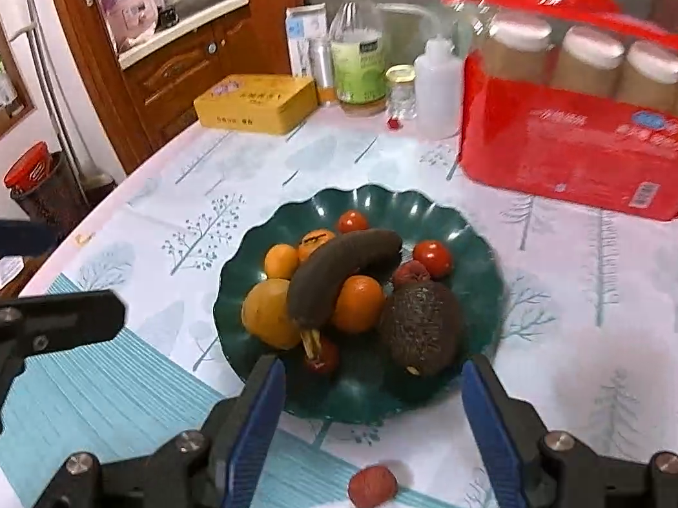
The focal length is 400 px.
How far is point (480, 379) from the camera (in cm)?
9.9
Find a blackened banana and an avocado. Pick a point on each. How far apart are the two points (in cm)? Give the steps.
Blackened banana: at (346, 263), depth ≈ 29.7 cm
Avocado: at (420, 327), depth ≈ 25.5 cm
Gap across the image ≈ 6.6 cm
Depth gap = 29.7 - 25.5 = 4.2 cm
Total distance = √(gap across the image² + depth gap²) = √(6.6² + 4.2²) = 7.8 cm
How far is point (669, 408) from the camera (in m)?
0.241
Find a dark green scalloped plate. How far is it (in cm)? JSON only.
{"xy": [475, 243], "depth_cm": 34.0}
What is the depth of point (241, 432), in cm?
7.8
